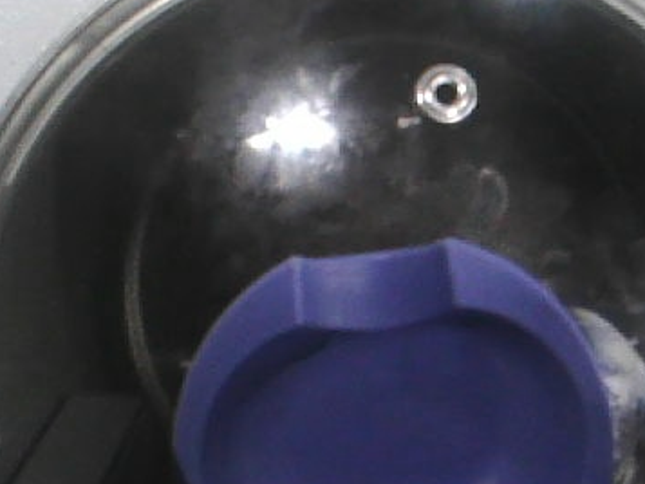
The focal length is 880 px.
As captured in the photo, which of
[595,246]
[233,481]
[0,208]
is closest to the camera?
[233,481]

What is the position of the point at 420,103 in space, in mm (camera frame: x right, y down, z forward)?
(27, -39, 248)

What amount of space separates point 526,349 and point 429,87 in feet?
0.456

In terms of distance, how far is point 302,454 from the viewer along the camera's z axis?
0.125 m

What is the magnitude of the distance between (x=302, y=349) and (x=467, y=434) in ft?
0.086

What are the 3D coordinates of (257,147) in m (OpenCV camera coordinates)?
(-0.018, -0.027, 0.253)

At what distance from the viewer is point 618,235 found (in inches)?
9.34

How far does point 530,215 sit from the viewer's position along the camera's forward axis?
0.821 feet

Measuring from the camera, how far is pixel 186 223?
0.257 metres

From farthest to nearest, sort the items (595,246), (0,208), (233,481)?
(595,246)
(0,208)
(233,481)

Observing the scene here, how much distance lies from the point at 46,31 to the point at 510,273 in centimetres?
18.4

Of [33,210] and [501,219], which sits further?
[501,219]

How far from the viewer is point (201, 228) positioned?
257 millimetres

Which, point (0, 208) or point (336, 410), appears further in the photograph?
point (0, 208)

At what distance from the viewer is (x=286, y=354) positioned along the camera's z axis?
0.121 meters

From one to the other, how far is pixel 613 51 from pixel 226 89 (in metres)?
0.108

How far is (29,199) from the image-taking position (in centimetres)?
17.9

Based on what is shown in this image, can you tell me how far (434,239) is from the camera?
25.4 cm

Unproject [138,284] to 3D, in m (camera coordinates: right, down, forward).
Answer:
(-0.052, 0.012, 0.259)

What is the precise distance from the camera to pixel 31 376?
19.9cm

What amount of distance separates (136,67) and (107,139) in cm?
2.7

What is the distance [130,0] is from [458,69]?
0.335 ft

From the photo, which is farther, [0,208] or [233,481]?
[0,208]
